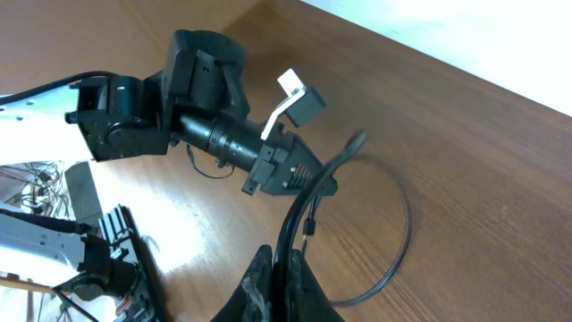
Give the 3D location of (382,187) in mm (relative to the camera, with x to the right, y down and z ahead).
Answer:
(178, 49, 517)

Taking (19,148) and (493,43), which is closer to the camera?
(19,148)

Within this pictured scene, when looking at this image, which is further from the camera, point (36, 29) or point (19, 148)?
point (36, 29)

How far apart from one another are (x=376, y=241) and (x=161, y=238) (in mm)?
446

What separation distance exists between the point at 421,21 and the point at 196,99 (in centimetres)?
52.7

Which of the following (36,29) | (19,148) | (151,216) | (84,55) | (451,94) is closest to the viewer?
(19,148)

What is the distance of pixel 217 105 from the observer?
29.1cm

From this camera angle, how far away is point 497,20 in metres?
0.462

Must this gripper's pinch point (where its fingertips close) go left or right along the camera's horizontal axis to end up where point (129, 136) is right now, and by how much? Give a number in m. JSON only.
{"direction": "left", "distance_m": 0.146}

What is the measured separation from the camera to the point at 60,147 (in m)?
0.265

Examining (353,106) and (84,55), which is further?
(84,55)

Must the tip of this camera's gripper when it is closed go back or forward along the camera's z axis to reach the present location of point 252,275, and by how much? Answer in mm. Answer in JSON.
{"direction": "back", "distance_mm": 22}

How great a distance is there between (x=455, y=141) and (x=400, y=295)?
0.927ft

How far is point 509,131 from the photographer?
19.30 inches

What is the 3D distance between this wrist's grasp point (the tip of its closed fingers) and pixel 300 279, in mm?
26

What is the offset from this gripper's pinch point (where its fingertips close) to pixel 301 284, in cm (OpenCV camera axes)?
(0.4, -0.6, -2.7)

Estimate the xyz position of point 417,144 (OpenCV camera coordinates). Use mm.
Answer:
(249, -28, 536)

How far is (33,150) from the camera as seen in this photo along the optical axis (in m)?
0.261

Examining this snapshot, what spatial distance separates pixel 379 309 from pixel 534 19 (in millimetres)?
481

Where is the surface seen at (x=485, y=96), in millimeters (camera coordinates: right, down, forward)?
(379, -119, 538)

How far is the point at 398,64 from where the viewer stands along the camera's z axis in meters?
0.646

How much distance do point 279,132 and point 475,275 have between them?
34.7 centimetres

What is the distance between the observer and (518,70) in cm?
48.9

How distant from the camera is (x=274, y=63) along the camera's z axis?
2.610 feet

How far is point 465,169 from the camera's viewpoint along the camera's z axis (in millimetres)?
484

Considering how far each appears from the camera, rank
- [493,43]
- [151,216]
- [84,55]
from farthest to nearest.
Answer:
[84,55] → [151,216] → [493,43]

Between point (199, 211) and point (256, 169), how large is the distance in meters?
0.373
